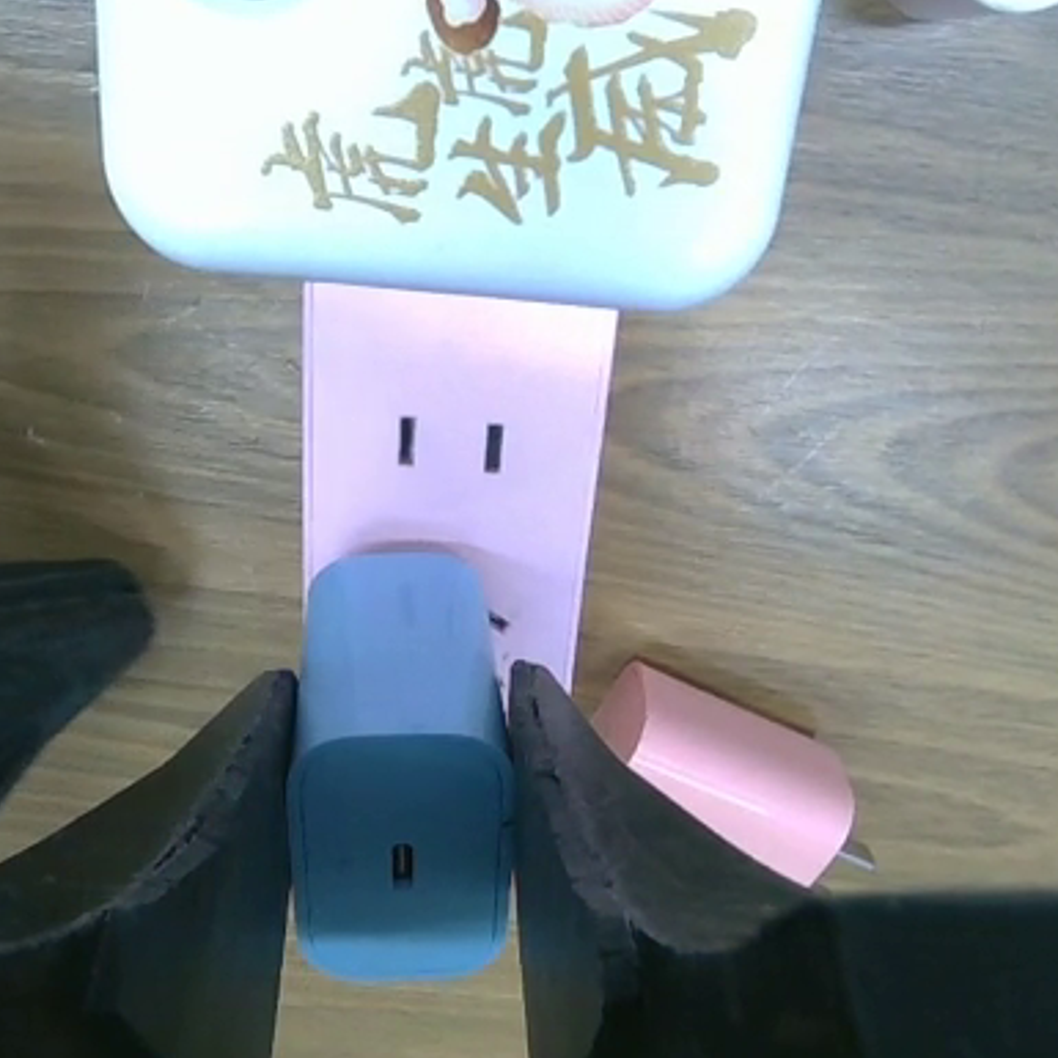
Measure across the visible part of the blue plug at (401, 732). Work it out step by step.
Real size ≈ 5.7 cm
Edge pixels: (401, 553), (401, 979)
Size in the image = 979 − 553 = 426 px
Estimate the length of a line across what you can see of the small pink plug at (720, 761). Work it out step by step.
Real size ≈ 4.8 cm
Edge pixels: (608, 694), (848, 838)
Size in the image = √((848 − 608)² + (838 − 694)²) = 280 px
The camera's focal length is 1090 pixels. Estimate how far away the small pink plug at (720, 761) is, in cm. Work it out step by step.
Depth = focal length × real size ÷ size in the image = 1090 × 4.8 ÷ 280 = 18.7 cm
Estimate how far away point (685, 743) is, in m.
0.18
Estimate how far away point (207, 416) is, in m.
0.19
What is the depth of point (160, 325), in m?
0.18
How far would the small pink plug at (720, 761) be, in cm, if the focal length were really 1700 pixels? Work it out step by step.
Depth = focal length × real size ÷ size in the image = 1700 × 4.8 ÷ 280 = 29.1 cm
